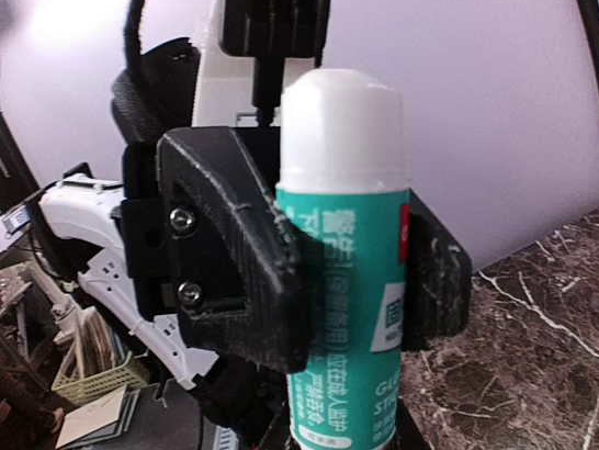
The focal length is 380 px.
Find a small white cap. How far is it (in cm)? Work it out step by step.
Position in the image: (342, 141)
Edge pixels: (282, 131), (402, 131)
Size in the image = 402 - 282 = 120 px
Real size: about 1.9 cm
Distance from the camera = focal length * real size / size in the image = 380 * 1.9 / 120 = 6.0 cm
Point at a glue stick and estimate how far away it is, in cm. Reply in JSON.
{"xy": [342, 187], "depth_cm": 5.6}
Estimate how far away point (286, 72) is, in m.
0.127
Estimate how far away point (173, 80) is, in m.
0.172
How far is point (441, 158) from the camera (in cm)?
57.5
